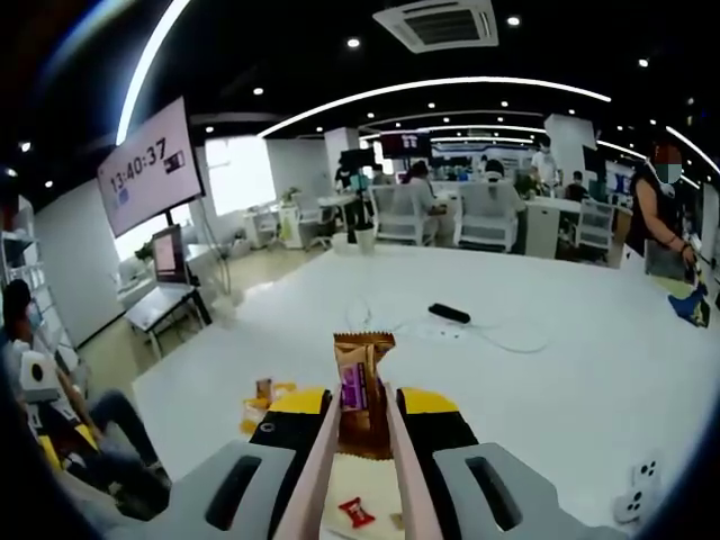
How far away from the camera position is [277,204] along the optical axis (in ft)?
15.631

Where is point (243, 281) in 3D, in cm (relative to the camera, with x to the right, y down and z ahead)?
(-170.8, 3.5, 307.7)

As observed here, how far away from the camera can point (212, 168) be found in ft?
12.285

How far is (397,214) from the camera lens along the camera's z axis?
2162 millimetres

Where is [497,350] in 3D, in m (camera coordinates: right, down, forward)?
(0.287, 0.153, 0.439)

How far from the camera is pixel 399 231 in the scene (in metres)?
2.188

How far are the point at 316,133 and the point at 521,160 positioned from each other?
5.421 meters

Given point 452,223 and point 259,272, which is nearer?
point 452,223

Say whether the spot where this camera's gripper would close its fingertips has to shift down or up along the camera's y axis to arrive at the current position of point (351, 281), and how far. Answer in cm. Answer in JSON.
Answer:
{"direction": "up", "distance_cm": 4.6}

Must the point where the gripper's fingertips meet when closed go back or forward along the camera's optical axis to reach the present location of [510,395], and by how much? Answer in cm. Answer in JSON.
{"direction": "forward", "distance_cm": 20.3}

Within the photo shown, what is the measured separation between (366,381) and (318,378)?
37.6 cm

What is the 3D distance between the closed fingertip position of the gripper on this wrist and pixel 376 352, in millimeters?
15

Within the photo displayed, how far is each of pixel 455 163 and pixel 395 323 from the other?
6.045 meters

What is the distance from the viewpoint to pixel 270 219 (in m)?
4.254

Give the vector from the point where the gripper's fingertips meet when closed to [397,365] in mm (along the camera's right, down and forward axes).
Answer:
(56, 118, 331)

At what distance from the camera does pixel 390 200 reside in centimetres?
213.4

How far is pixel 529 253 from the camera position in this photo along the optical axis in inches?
88.43

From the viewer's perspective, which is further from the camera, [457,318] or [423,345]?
[457,318]

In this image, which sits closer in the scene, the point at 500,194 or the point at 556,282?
the point at 556,282

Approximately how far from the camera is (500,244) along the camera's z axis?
1709 mm

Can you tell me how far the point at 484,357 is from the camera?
0.432 m

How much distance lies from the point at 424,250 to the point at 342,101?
372.9 cm

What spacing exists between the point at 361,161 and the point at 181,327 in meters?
3.582

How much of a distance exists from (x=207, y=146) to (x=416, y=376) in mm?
5372

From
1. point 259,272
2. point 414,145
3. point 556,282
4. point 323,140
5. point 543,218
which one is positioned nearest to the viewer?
point 556,282

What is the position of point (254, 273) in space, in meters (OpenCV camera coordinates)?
(-1.621, -0.080, 3.278)

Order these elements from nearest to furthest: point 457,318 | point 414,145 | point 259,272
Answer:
point 457,318 → point 414,145 → point 259,272
